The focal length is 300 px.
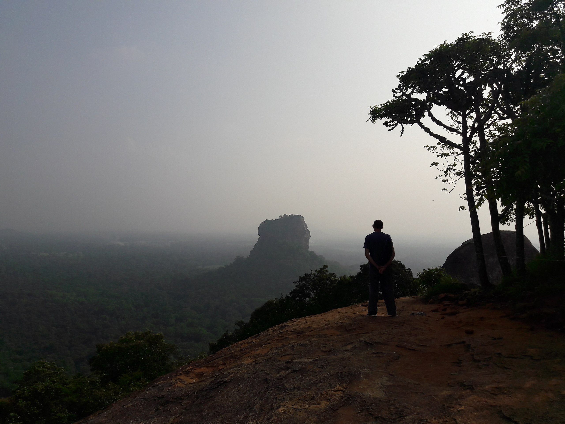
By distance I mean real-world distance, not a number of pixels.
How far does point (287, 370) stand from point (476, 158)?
7666mm

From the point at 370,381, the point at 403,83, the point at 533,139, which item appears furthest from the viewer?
the point at 403,83

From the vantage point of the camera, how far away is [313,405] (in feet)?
10.8

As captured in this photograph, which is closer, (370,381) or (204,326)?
(370,381)

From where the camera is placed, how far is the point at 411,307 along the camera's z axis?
795 cm

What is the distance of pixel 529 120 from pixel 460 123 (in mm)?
4783

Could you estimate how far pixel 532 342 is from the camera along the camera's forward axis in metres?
4.35

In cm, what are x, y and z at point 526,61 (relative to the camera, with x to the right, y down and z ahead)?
(720, -445, 890)

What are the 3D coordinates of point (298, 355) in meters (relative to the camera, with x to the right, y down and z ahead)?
(0.27, 2.38, 4.99)

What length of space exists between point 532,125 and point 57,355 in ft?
235

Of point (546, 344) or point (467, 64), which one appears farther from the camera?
point (467, 64)

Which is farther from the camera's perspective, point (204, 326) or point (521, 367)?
point (204, 326)

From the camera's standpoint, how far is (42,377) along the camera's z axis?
73.6 feet

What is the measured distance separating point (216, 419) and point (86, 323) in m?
86.9

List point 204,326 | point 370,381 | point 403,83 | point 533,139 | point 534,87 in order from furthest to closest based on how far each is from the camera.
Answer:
point 204,326 → point 403,83 → point 534,87 → point 533,139 → point 370,381

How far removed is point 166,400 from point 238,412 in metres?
1.57

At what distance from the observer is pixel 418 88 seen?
10.4 metres

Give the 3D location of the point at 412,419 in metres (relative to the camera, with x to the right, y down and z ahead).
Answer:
(1.22, 1.93, 2.81)

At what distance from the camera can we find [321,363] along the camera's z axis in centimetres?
439

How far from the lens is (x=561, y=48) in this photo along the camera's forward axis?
8273mm

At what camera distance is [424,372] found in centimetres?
386

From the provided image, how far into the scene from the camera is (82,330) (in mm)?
68688

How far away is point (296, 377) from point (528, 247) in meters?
17.5
